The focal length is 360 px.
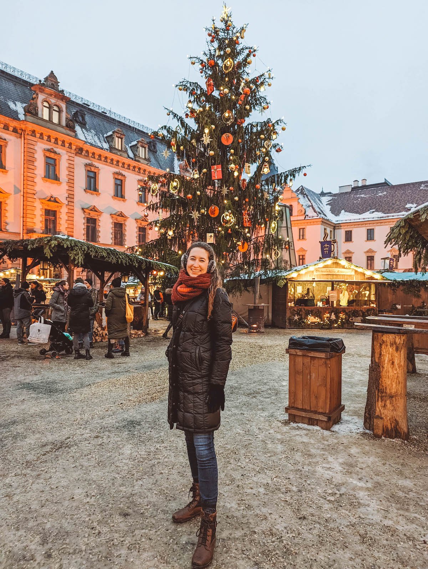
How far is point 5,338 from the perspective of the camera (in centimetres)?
1310

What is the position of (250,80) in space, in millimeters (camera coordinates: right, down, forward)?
(1506, -8385, 14984)

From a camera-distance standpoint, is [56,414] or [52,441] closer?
[52,441]

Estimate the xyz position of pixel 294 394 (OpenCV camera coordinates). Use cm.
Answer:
(109, 149, 493)

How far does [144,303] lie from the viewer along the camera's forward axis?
15016 mm

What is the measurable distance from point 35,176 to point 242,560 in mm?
28828

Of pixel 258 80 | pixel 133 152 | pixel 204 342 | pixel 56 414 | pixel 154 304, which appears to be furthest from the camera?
pixel 133 152

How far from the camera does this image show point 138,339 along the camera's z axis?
13.3 m

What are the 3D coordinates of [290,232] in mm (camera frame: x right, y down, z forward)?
(4589, -3134, 21812)

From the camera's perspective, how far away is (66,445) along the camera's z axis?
418 centimetres

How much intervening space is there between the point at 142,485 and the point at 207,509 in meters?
1.02

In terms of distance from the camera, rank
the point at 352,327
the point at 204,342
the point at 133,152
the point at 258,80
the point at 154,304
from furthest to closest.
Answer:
the point at 133,152, the point at 154,304, the point at 352,327, the point at 258,80, the point at 204,342

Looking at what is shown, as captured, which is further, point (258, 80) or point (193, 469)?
point (258, 80)

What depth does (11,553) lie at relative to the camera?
2.43 m

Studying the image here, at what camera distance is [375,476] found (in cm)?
347

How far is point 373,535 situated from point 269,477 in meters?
1.03

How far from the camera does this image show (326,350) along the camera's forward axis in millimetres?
4727

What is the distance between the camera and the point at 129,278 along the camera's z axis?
27562 mm

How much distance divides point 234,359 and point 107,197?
2621 cm

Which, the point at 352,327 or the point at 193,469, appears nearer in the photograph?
the point at 193,469

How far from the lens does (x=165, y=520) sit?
2787mm

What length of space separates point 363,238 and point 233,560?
1850 inches

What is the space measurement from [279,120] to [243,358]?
412 inches
